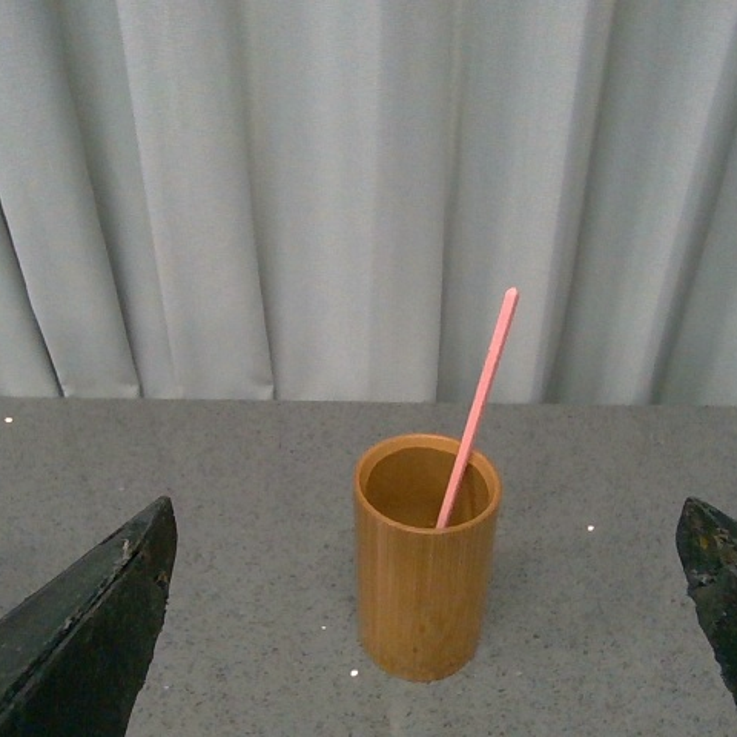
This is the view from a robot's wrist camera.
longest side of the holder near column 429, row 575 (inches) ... 5.8
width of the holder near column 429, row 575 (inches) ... 2.9
